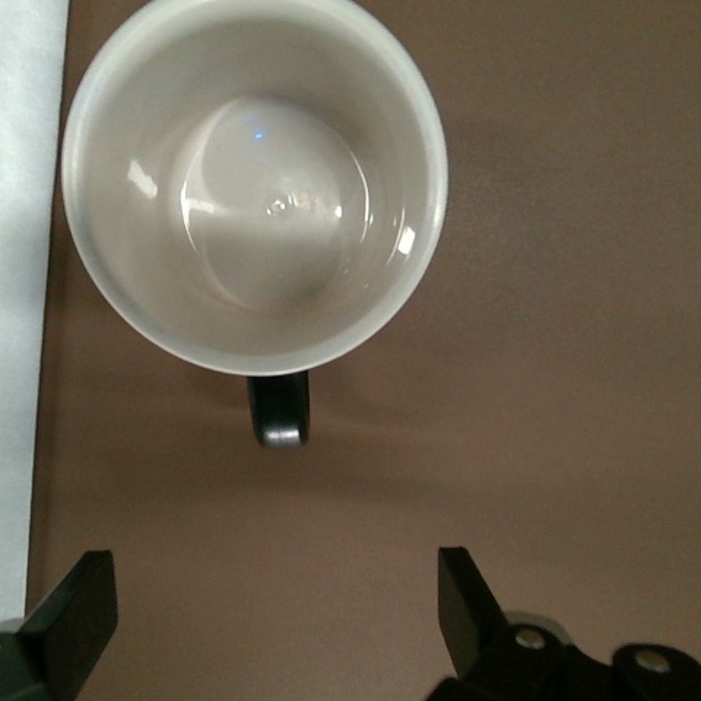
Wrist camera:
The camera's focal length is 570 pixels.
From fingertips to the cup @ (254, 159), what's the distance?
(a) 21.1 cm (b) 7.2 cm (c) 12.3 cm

(c)

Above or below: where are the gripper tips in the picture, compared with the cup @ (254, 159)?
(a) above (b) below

(b)

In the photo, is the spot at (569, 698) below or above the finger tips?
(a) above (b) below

(b)

